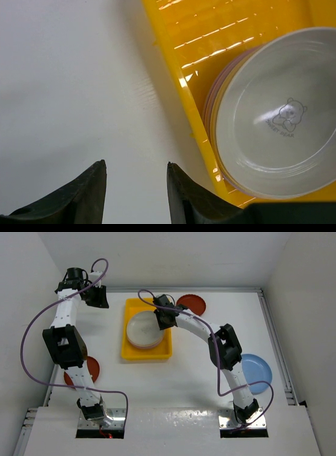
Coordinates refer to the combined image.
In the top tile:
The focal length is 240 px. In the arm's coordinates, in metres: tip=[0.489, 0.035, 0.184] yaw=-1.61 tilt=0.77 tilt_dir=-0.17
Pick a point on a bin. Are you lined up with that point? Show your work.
Bin: pixel (176, 77)
Going straight down, the gripper lands at: (127, 138)
Error right in the picture ~ 0.051 m
Error up in the picture ~ 0.071 m
Picture right, in the arm's axes = (cos(yaw), sin(yaw)) = (cos(-1.61), sin(-1.61)) = (-0.039, -0.999)
Picture up, in the arm's axes = (-sin(yaw), cos(yaw)) = (0.999, -0.039)
Move = error right * picture right + error up * picture up = 0.051 * (-0.039, -0.999) + 0.071 * (0.999, -0.039) = (0.069, -0.054) m
Target = tip + move = (0.489, 0.035) + (0.069, -0.054) = (0.558, -0.019) m
Distance to move = sqrt(0.069**2 + (-0.054)**2) = 0.088 m
Lined up (within 0.02 m)? 0.088 >= 0.02, so no
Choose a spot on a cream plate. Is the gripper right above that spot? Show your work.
Cream plate: pixel (280, 138)
Going straight down, the gripper lands at: (127, 138)
Error right in the picture ~ 0.184 m
Error up in the picture ~ 0.001 m
Picture right, in the arm's axes = (cos(yaw), sin(yaw)) = (cos(-1.61), sin(-1.61)) = (-0.039, -0.999)
Picture up, in the arm's axes = (-sin(yaw), cos(yaw)) = (0.999, -0.039)
Move = error right * picture right + error up * picture up = 0.184 * (-0.039, -0.999) + 0.001 * (0.999, -0.039) = (-0.006, -0.184) m
Target = tip + move = (0.489, 0.035) + (-0.006, -0.184) = (0.483, -0.149) m
Distance to move = sqrt((-0.006)**2 + (-0.184)**2) = 0.184 m
Lined up (within 0.02 m)? 0.184 >= 0.02, so no
